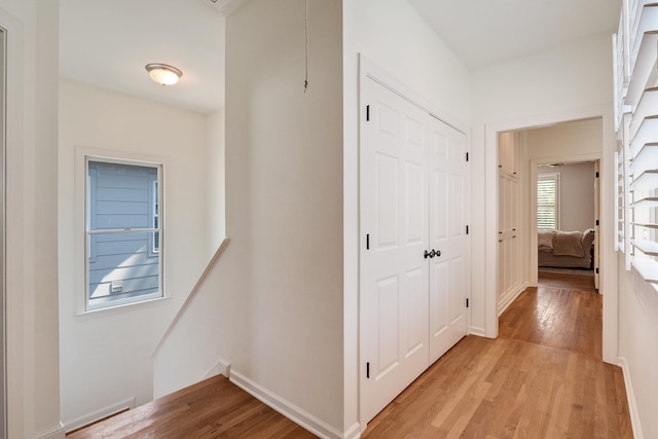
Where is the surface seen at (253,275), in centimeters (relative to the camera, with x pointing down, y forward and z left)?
(38, 218, 52)

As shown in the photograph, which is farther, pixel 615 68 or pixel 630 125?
pixel 615 68

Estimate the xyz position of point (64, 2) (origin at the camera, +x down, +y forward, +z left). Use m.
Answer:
(-1.55, 2.27, 1.89)

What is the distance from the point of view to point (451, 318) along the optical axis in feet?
9.39

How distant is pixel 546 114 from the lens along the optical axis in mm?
2873

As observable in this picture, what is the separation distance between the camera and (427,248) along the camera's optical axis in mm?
2441

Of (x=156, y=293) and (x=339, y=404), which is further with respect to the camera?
(x=156, y=293)

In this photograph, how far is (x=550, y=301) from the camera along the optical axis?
14.3 ft

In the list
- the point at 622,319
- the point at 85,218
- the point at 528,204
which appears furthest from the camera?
the point at 528,204

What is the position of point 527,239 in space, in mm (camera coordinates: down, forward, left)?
(316, 5145, -3219)

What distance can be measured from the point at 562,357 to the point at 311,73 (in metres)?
2.99

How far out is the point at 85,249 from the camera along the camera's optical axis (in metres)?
3.68

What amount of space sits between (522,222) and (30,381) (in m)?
5.73

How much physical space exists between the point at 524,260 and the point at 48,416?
19.0 ft

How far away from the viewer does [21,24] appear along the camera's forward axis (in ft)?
5.05

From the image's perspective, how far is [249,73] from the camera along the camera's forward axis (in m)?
2.26

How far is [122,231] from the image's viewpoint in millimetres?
4012

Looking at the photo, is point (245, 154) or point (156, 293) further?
point (156, 293)

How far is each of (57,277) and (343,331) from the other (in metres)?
1.55

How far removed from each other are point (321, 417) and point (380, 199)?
128cm

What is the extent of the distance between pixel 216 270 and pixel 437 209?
1.84 meters

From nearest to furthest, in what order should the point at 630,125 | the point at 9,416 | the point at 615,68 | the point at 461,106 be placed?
the point at 630,125 < the point at 9,416 < the point at 615,68 < the point at 461,106

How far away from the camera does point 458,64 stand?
3031mm
